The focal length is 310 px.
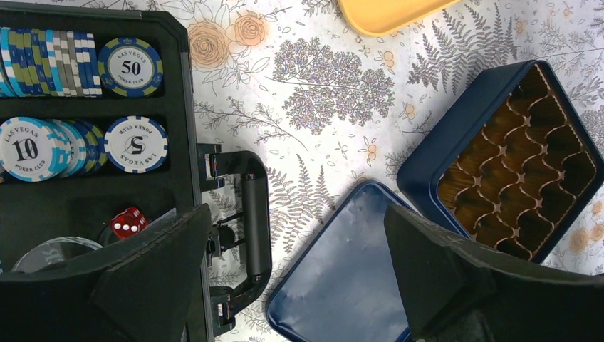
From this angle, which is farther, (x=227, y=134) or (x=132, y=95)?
(x=227, y=134)

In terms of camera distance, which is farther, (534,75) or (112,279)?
(534,75)

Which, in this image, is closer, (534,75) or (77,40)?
(77,40)

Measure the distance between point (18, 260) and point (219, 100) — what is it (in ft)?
0.592

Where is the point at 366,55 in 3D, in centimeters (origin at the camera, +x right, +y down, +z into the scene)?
(6.3, -11.9, 30.7)

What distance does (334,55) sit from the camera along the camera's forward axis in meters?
0.297

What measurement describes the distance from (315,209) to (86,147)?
7.88 inches

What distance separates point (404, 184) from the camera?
0.326 m

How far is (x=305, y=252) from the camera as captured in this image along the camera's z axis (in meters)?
0.314

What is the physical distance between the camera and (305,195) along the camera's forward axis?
308 millimetres

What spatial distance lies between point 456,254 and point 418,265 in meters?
0.026

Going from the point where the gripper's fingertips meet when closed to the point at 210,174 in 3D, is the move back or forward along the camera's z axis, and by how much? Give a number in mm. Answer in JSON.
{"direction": "forward", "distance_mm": 86}

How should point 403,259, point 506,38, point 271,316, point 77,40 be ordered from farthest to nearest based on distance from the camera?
point 506,38 > point 271,316 > point 77,40 > point 403,259

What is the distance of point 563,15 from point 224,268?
0.499m

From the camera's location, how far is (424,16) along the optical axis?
1.013ft

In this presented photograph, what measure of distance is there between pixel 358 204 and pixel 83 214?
24.1cm

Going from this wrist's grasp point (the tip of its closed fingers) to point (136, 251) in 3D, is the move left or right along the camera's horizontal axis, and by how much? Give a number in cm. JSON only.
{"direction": "left", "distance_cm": 4.5}

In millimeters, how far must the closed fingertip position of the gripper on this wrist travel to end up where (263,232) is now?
137

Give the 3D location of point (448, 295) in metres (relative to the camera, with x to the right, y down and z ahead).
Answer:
(0.041, 0.034, 0.086)

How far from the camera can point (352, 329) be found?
1.137ft

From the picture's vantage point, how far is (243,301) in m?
0.269

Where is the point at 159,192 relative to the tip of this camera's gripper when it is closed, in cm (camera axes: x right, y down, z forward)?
(-10.3, -0.6, 7.3)

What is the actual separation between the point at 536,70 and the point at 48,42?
1.339ft

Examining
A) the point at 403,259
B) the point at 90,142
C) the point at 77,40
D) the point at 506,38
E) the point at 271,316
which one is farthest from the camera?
the point at 506,38

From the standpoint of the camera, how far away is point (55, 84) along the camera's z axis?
182mm

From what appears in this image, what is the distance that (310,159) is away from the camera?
11.98 inches

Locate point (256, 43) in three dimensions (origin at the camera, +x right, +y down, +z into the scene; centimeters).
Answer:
(-4.3, -11.7, 27.4)
